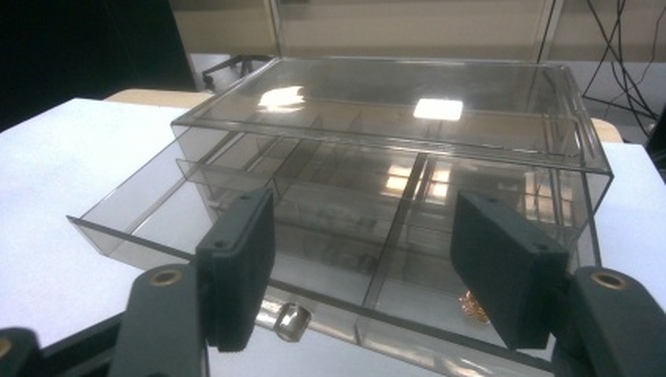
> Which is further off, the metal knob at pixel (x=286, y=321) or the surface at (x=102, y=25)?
The surface at (x=102, y=25) is deeper.
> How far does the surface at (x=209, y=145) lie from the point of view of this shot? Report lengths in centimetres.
Its depth is about 22.1 cm.
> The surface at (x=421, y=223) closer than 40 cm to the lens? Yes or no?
yes
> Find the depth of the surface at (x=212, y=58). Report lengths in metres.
Roughly 2.526 m.
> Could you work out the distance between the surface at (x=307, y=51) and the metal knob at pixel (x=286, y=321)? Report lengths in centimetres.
My estimate is 175.6 cm.
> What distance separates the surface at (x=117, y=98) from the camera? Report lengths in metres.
I'd estimate 0.623 m.
